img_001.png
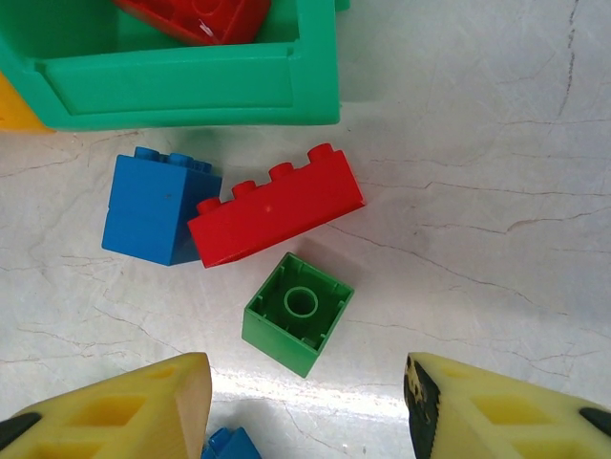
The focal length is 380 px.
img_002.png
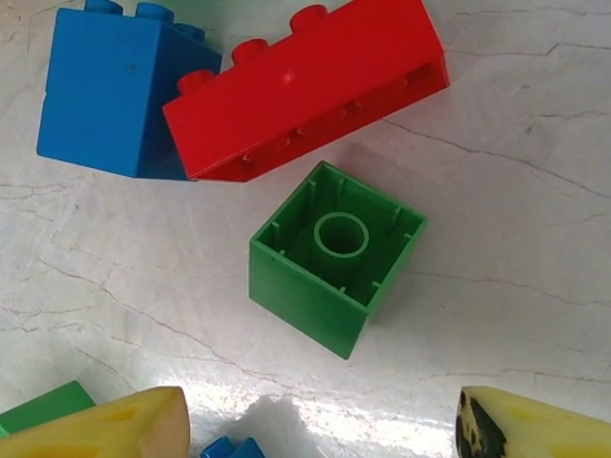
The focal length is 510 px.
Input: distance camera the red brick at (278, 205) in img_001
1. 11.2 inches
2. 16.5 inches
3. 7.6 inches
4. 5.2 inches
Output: 4.
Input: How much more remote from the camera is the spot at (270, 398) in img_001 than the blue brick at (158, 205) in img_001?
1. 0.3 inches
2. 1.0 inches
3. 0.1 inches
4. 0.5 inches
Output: 2.
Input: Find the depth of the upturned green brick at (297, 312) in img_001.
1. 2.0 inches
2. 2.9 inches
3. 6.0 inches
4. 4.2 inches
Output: 3.
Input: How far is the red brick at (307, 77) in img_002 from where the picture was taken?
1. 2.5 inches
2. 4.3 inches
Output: 2.
